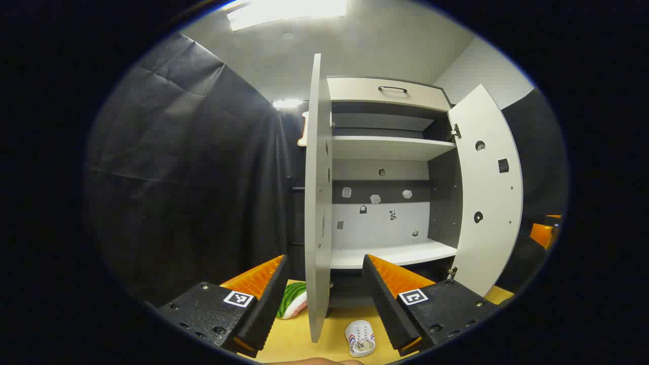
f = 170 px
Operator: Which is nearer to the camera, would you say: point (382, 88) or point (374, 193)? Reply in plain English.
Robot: It's point (382, 88).
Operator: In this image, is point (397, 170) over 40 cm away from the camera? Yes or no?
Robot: yes
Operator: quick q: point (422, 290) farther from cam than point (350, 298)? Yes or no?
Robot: no
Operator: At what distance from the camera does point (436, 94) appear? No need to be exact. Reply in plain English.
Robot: Somewhere near 46 cm.
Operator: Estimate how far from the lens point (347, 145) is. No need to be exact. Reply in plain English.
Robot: Looks like 56 cm.
